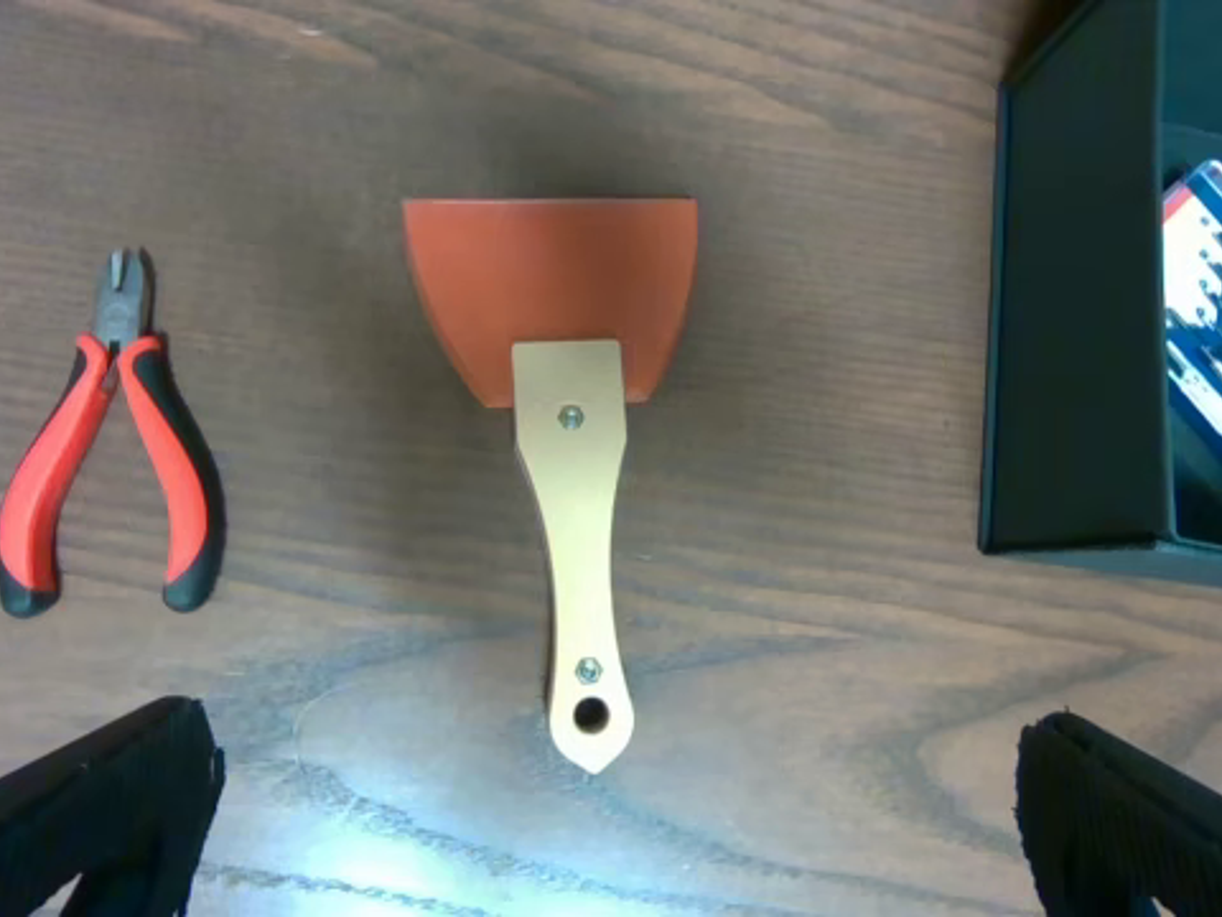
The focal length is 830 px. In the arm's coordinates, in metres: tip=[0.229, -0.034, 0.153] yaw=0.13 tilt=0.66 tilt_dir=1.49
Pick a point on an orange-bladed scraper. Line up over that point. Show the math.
Orange-bladed scraper: at (551, 278)
Going straight down, the gripper lands at: (533, 667)
Error right in the picture: about 0.001 m
Error up in the picture: about 0.121 m
Picture right, in the arm's axes = (cos(yaw), sin(yaw)) = (cos(0.13), sin(0.13)) = (0.992, 0.130)
Picture up, in the arm's axes = (-sin(yaw), cos(yaw)) = (-0.130, 0.992)
Move = error right * picture right + error up * picture up = 0.001 * (0.992, 0.130) + 0.121 * (-0.130, 0.992) = (-0.015, 0.120) m
Goal = tip + move = (0.229, -0.034) + (-0.015, 0.120) = (0.214, 0.086) m
Distance to move = sqrt((-0.015)^2 + 0.120^2) = 0.121 m
Lined up before the move (within 0.02 m)? 0.121 >= 0.02, so no
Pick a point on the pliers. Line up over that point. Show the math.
Pliers: at (120, 345)
Going straight down, the gripper lands at: (533, 667)
Error right in the picture: about -0.125 m
Error up in the picture: about 0.092 m
Picture right, in the arm's axes = (cos(yaw), sin(yaw)) = (cos(0.13), sin(0.13)) = (0.992, 0.130)
Picture up, in the arm's axes = (-sin(yaw), cos(yaw)) = (-0.130, 0.992)
Move = error right * picture right + error up * picture up = -0.125 * (0.992, 0.130) + 0.092 * (-0.130, 0.992) = (-0.136, 0.075) m
Goal = tip + move = (0.229, -0.034) + (-0.136, 0.075) = (0.093, 0.041) m
Distance to move = sqrt((-0.136)^2 + 0.075^2) = 0.155 m
Lined up before the move (within 0.02 m)? 0.155 >= 0.02, so no
